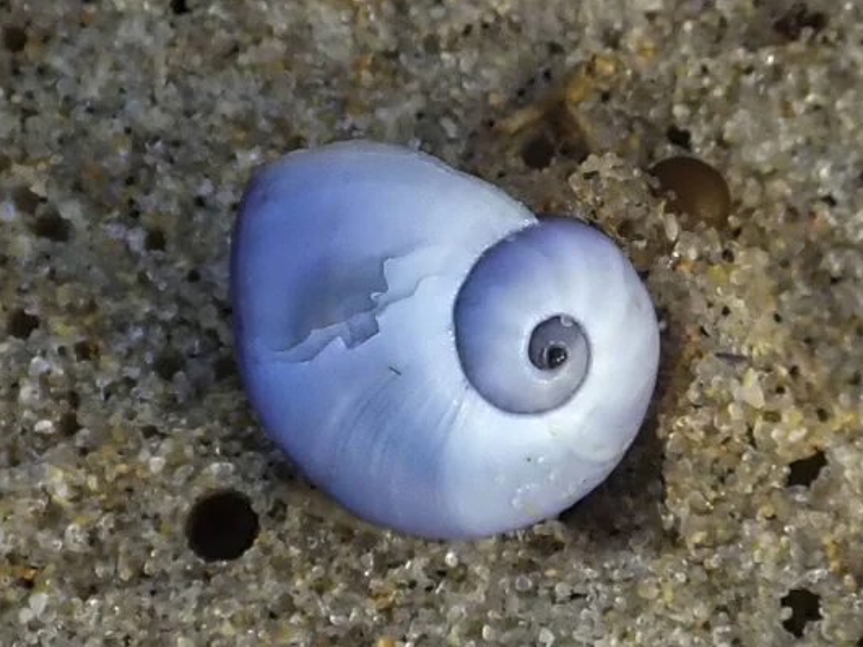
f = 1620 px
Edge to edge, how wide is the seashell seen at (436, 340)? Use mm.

15 millimeters

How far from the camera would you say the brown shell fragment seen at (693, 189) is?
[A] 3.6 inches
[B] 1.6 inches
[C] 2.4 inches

[C] 2.4 inches

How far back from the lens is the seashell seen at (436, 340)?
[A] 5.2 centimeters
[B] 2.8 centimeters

[A] 5.2 centimeters

